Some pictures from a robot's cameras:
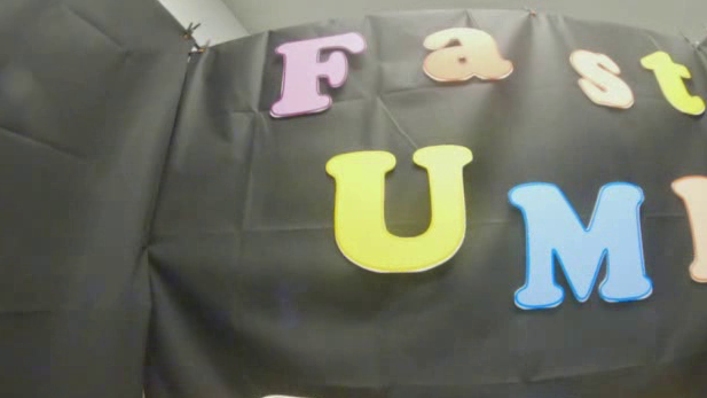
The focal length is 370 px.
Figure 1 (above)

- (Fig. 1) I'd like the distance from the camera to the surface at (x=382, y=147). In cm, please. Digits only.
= 93.1
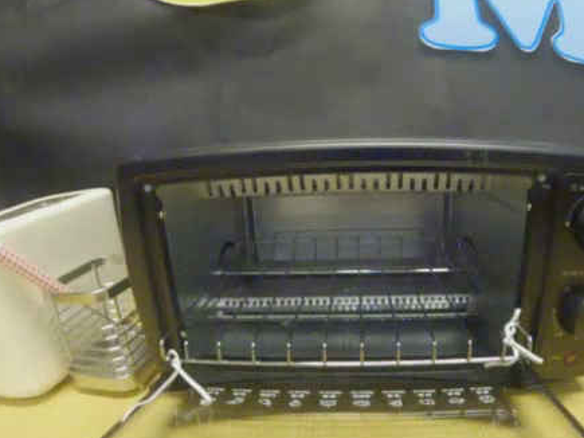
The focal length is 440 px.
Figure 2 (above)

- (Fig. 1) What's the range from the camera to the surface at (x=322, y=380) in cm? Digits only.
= 73.2
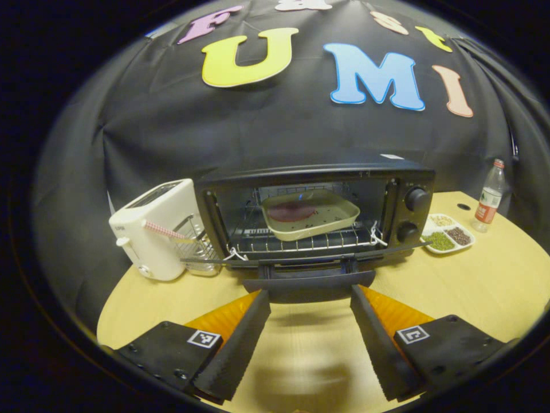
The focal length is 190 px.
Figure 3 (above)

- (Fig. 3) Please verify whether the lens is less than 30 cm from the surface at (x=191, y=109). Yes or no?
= no
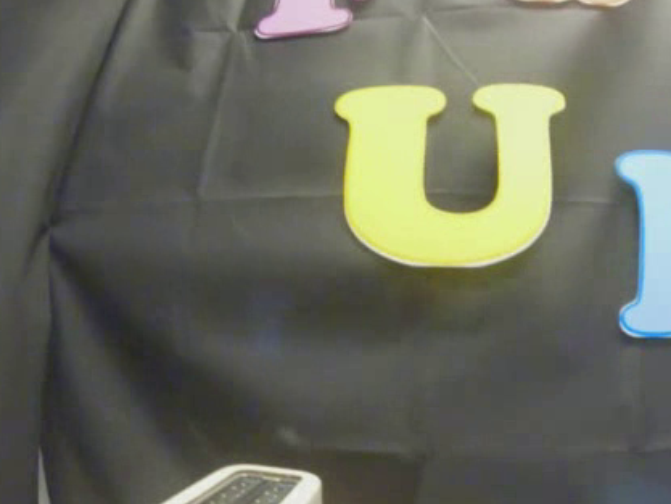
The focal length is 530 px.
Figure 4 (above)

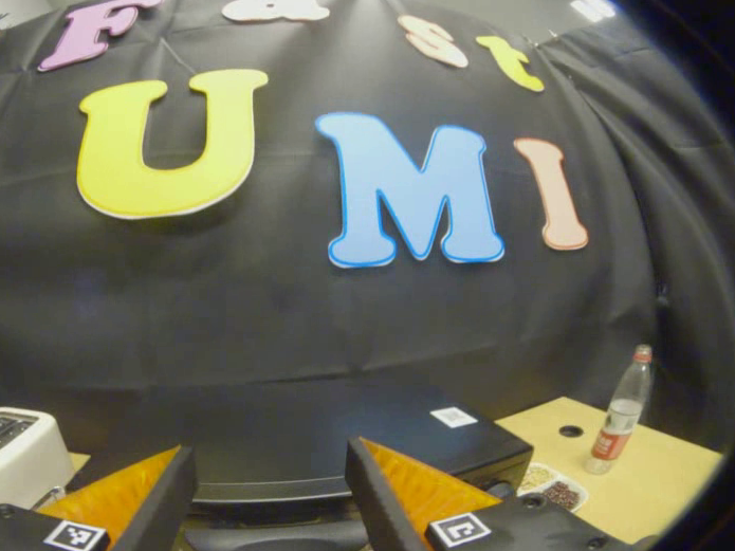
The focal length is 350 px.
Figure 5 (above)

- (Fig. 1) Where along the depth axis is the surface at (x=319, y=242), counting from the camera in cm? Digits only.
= 84.2
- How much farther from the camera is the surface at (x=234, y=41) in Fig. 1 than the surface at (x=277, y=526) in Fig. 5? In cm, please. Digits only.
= 114.2
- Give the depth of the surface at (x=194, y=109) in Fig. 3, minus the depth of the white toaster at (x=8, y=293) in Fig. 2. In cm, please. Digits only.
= 17.6
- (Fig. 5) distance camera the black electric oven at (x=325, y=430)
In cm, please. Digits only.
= 25.7
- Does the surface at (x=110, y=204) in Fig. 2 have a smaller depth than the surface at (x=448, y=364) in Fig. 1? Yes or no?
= yes
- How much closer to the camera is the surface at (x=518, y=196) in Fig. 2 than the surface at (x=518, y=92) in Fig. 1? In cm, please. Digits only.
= 67.0
